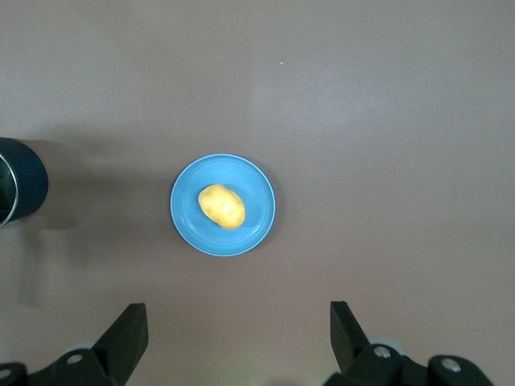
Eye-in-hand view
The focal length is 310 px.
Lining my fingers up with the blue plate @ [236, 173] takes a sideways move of 27 mm to the left.
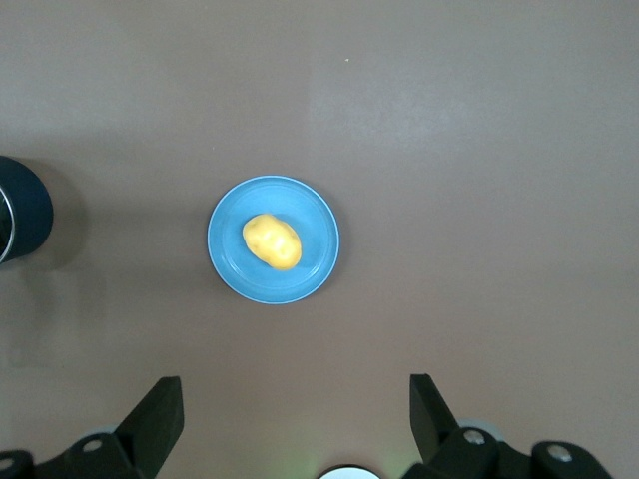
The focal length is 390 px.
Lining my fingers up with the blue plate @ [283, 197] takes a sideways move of 43 mm to the left.
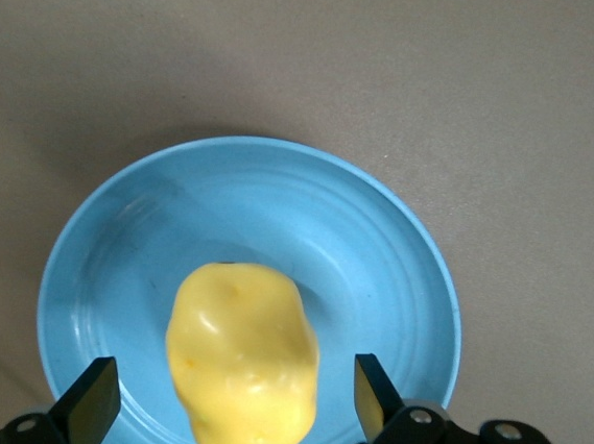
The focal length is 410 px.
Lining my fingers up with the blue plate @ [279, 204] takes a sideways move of 18 mm to the right.
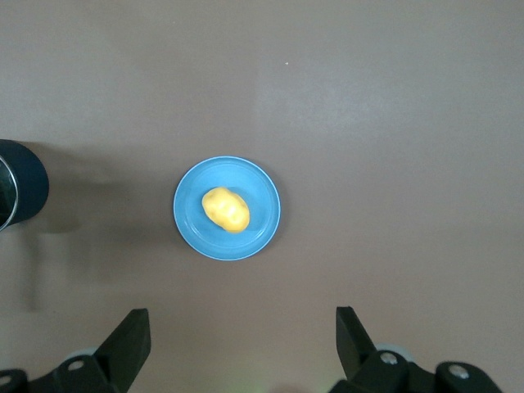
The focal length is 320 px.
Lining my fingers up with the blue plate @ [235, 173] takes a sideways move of 38 mm to the left.
